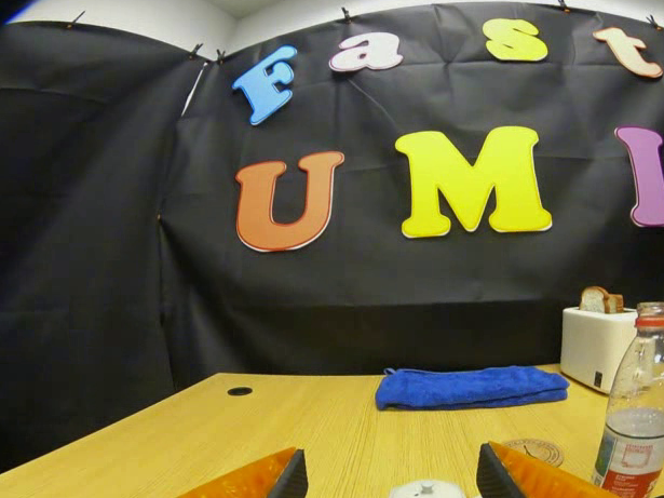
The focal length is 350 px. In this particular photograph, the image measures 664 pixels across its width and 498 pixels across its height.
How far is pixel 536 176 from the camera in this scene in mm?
661

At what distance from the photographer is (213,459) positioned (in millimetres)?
334

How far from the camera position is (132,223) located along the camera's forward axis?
85.1cm

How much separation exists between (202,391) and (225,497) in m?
0.629

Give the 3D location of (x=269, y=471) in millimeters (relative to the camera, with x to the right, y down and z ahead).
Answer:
(-29, 96, 108)

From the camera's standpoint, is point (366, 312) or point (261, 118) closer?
point (366, 312)

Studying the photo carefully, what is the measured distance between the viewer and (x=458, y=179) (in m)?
0.722

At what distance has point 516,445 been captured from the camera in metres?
0.305

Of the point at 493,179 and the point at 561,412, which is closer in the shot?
the point at 561,412

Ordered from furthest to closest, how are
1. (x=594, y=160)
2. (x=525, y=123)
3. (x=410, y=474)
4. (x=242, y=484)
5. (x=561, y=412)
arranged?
1. (x=525, y=123)
2. (x=594, y=160)
3. (x=561, y=412)
4. (x=410, y=474)
5. (x=242, y=484)

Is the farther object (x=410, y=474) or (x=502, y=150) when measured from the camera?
(x=502, y=150)

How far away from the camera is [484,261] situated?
668 millimetres

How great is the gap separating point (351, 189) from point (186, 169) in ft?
1.747

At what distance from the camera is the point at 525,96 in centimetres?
70.6

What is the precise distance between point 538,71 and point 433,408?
3.183 ft

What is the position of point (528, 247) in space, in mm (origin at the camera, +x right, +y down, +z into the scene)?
(405, -16, 639)

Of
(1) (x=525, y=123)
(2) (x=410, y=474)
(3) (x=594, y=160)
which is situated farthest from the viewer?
(1) (x=525, y=123)

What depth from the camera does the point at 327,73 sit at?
93.8cm

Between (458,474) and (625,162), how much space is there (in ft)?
2.696

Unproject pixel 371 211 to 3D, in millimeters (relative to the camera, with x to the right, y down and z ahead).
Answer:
(88, -99, 780)

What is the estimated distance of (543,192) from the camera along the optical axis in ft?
2.133

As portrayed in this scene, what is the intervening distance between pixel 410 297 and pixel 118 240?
76.5cm

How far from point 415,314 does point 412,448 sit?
37.5 centimetres
